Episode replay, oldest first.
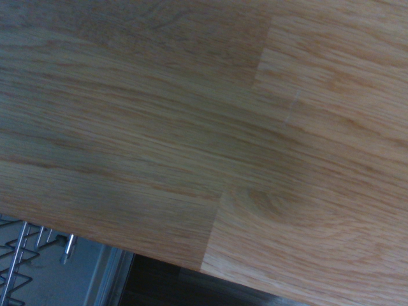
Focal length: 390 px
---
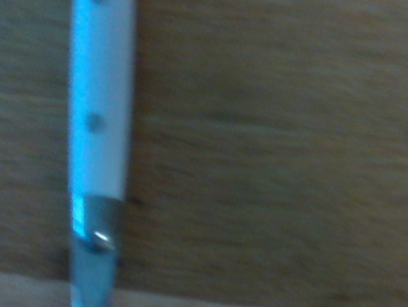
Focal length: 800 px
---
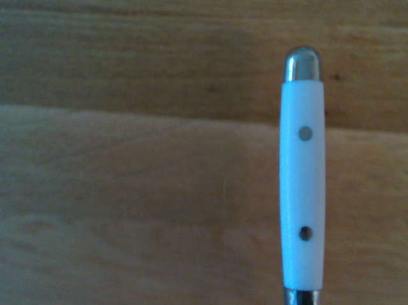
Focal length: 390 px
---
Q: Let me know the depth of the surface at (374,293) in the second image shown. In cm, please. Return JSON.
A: {"value_cm": 22.2}
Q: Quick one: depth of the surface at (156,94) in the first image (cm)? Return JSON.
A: {"value_cm": 19.5}
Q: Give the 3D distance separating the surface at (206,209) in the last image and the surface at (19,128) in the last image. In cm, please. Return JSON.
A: {"value_cm": 9.3}
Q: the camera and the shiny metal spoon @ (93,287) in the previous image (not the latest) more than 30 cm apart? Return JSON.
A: {"value": false}
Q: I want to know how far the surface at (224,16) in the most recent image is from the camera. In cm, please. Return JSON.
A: {"value_cm": 17.7}
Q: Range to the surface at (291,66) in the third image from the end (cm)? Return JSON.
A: {"value_cm": 19.4}
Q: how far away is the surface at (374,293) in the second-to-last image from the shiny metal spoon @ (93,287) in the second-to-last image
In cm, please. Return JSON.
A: {"value_cm": 7.8}
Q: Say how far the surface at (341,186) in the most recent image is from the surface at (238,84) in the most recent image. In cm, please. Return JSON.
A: {"value_cm": 6.4}
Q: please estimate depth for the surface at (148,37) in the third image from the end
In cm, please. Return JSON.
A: {"value_cm": 19.5}
